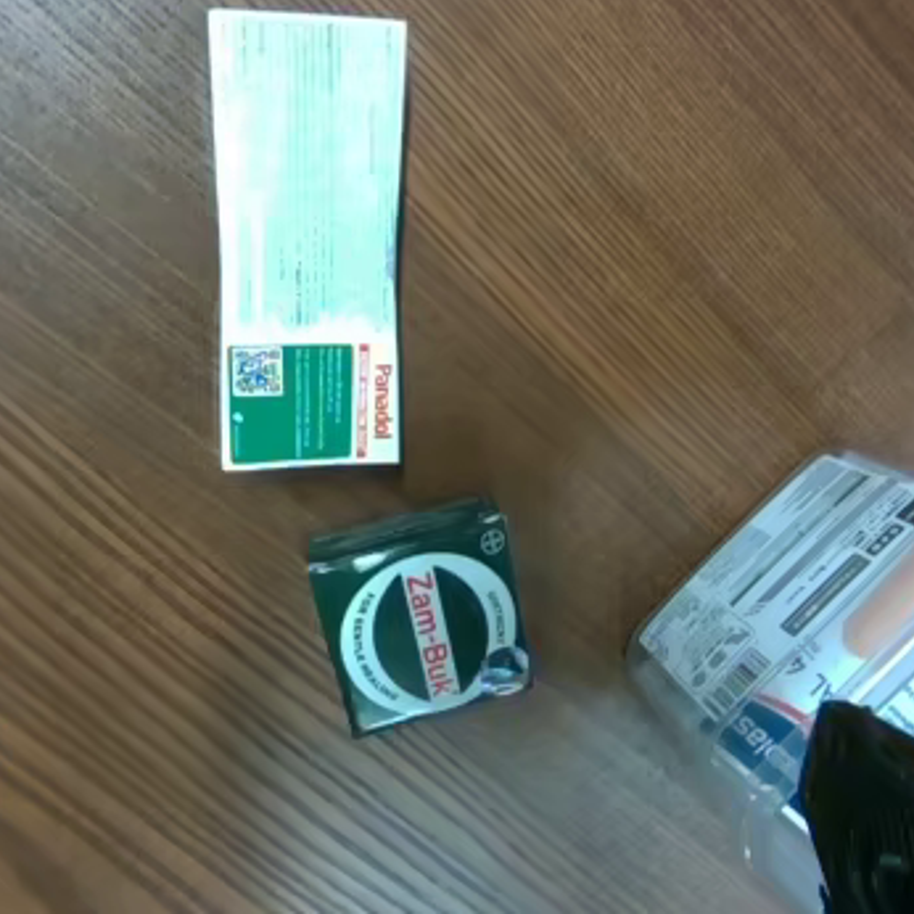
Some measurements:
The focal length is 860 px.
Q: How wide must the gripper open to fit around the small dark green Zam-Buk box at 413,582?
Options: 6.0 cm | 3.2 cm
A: 6.0 cm
